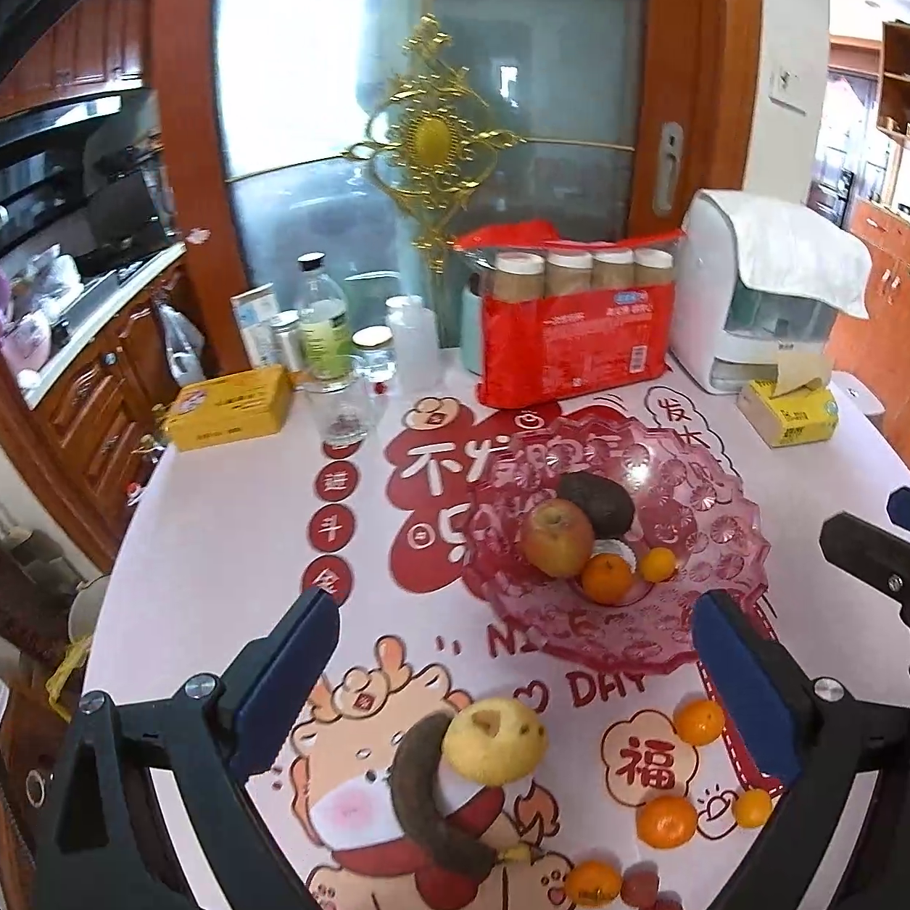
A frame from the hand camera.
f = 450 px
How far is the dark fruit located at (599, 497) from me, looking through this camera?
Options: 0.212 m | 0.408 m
0.408 m
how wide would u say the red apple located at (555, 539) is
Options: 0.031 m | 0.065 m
0.065 m
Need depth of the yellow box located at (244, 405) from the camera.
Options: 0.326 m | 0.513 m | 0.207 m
0.513 m
